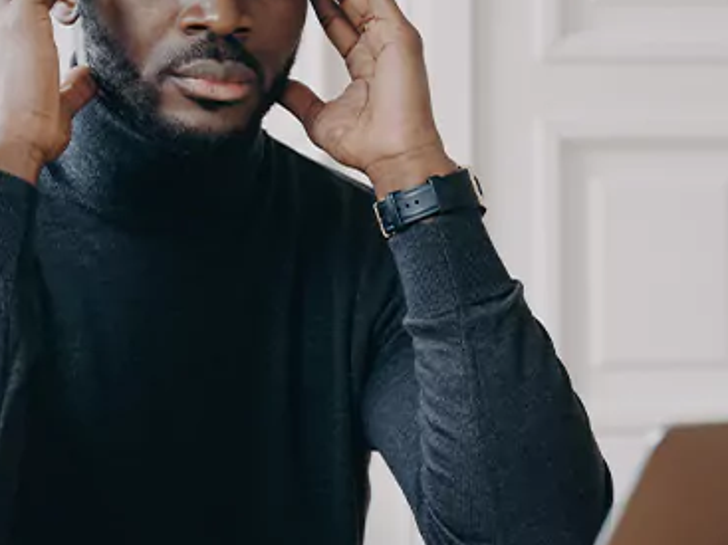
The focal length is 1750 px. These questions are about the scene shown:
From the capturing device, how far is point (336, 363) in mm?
1493

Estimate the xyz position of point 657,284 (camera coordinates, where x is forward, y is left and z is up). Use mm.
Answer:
(2979, -494, -19)

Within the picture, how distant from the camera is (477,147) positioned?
291 centimetres

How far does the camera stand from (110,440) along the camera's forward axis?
1.41m

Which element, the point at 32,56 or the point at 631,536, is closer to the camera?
the point at 631,536

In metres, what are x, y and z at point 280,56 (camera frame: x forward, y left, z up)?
(1.40, 0.07, 0.17)

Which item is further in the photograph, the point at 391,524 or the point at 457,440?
the point at 391,524

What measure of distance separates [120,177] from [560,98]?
162 centimetres

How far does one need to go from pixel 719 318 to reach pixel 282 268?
163cm

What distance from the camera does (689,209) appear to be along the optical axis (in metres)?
2.99

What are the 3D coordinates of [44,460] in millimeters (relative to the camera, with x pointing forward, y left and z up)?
(1391, 255, -151)

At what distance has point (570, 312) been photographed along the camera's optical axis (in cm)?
295

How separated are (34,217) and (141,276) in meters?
0.11

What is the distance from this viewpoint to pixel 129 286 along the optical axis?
57.0 inches

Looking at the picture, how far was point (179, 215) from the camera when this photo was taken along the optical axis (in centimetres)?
147

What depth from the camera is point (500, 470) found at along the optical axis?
1310 mm

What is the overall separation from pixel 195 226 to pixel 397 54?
8.9 inches

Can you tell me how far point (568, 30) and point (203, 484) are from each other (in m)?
1.70

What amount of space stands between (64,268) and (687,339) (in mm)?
1742

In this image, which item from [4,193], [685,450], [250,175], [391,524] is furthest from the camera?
[391,524]

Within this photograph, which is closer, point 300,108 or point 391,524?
point 300,108

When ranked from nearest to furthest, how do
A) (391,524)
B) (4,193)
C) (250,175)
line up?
(4,193)
(250,175)
(391,524)

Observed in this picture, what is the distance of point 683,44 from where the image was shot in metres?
2.97
